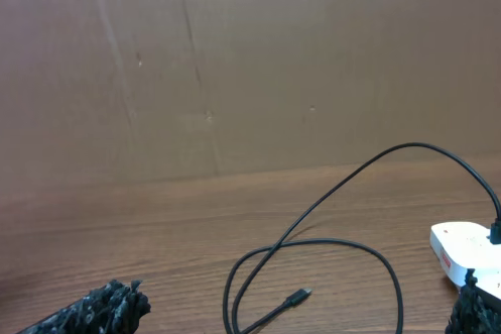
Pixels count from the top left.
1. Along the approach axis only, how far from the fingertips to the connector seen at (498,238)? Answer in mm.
173
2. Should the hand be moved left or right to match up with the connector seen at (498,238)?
right
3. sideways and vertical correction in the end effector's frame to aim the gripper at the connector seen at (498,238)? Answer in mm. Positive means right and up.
179, -98
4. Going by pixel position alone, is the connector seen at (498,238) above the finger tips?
yes
